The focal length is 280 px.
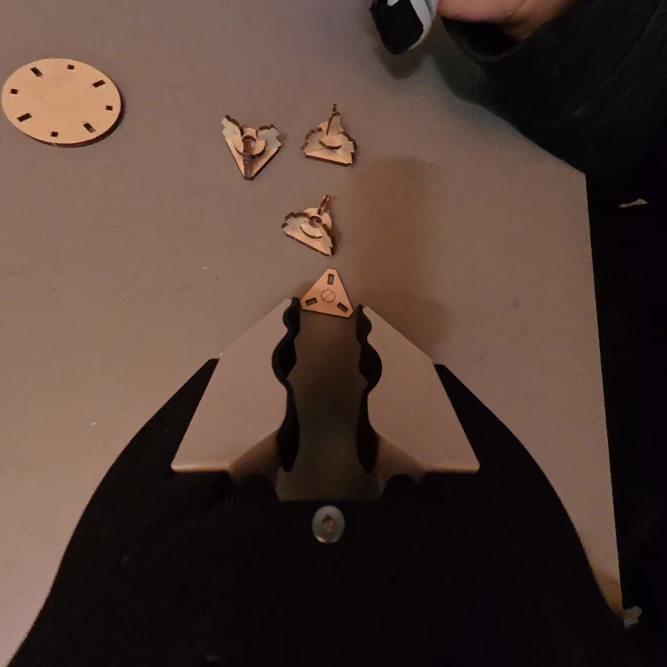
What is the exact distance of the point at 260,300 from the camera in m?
0.151

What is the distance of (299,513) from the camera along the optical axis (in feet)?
0.169

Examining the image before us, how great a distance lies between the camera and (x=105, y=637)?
0.038 meters

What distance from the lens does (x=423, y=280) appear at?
0.172 metres

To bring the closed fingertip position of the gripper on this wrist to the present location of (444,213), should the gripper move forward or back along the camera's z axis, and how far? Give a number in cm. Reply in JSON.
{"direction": "forward", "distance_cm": 3.1}

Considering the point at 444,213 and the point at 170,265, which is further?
the point at 444,213

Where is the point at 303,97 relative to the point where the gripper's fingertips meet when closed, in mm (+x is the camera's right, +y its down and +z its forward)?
(-19, -138, 28)

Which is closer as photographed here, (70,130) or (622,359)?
(70,130)

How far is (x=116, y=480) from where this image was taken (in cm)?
6.0

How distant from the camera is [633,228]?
0.207m

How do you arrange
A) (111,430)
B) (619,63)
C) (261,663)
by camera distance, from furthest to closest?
(619,63) → (111,430) → (261,663)

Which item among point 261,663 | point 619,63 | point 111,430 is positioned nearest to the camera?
point 261,663

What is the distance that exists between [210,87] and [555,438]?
0.972ft

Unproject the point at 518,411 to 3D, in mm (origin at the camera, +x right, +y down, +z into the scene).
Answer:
(110, 46, 166)

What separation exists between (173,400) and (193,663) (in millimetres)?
56

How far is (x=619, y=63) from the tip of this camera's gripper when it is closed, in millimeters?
218

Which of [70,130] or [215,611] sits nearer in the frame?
[215,611]

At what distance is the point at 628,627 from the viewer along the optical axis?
0.160m

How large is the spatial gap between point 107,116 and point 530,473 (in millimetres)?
239

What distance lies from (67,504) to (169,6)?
28.1 cm

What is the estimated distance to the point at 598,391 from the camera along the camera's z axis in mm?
179

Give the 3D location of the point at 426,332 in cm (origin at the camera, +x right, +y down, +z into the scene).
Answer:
(5.5, -0.1, 16.6)

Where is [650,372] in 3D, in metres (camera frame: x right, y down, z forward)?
(0.199, 0.025, 0.176)

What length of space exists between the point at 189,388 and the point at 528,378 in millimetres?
185

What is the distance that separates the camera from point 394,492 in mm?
58

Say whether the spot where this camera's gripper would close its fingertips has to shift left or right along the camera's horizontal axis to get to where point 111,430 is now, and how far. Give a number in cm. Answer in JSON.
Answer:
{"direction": "left", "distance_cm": 10.0}

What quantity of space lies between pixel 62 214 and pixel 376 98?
0.658 ft
